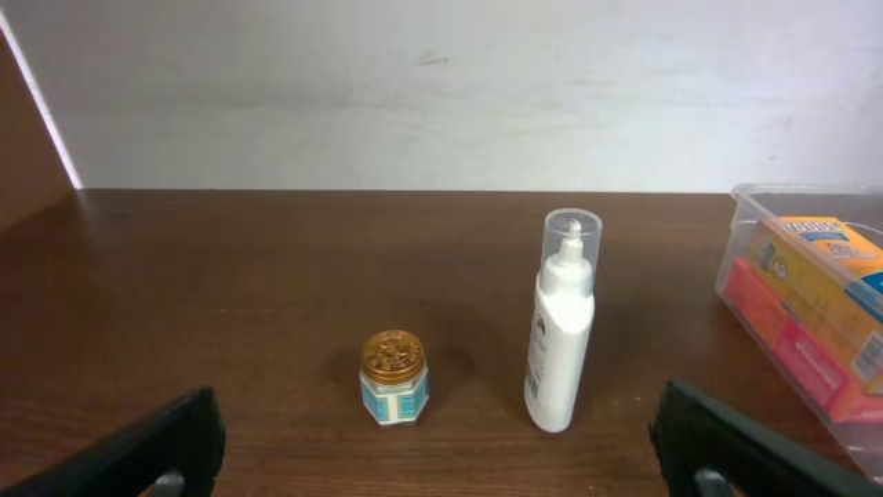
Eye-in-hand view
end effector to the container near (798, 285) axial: 20.1 cm.
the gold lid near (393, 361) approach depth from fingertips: 14.5 cm.
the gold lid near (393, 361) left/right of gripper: Left.
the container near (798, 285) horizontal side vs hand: Right.
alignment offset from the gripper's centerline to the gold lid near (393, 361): 3.0 cm left, 10.9 cm down.
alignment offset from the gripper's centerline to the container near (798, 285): 25.2 cm right, 8.9 cm down.
